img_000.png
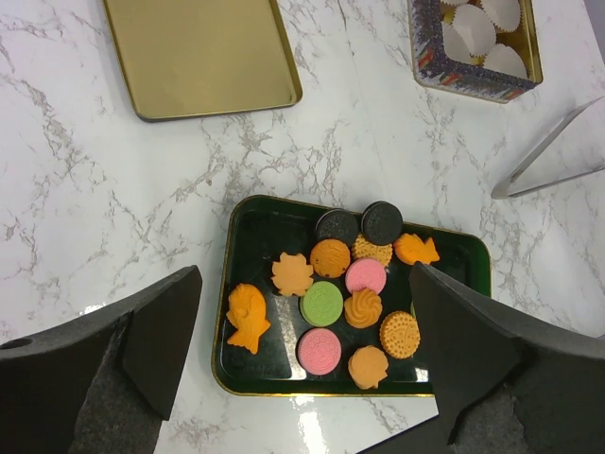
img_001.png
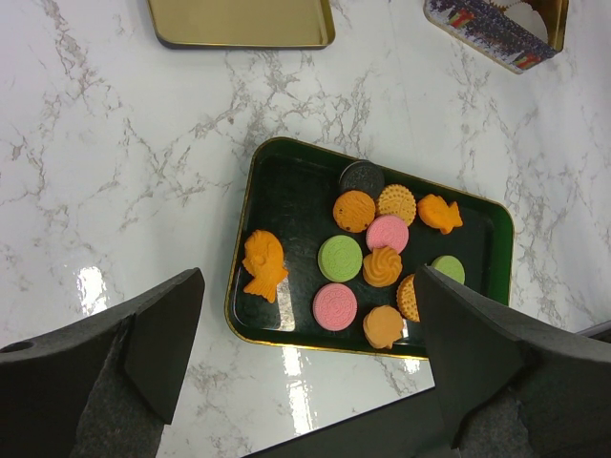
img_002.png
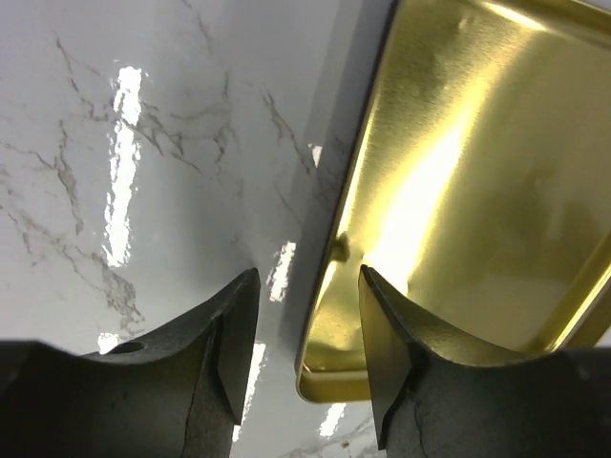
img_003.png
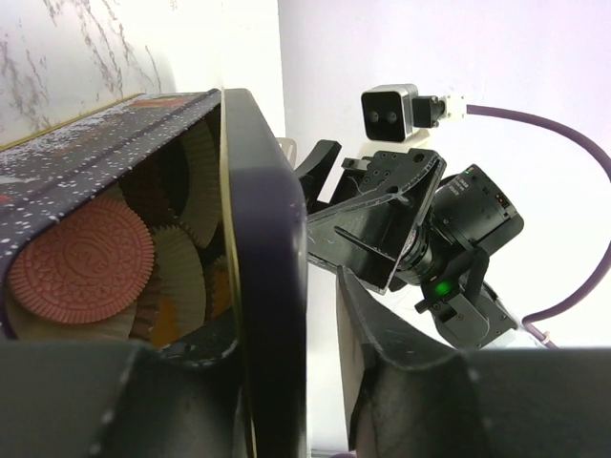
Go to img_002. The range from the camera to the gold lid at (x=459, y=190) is 0.156 m.
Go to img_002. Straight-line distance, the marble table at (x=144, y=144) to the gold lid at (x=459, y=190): 0.121 m.
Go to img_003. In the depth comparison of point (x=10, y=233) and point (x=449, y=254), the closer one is point (x=10, y=233).
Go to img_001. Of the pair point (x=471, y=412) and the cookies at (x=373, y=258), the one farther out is the cookies at (x=373, y=258).
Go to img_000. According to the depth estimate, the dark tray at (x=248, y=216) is 0.369 m from the camera.
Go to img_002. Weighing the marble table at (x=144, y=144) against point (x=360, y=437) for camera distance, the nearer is the marble table at (x=144, y=144).
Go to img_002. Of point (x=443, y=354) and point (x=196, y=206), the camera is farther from point (x=196, y=206).
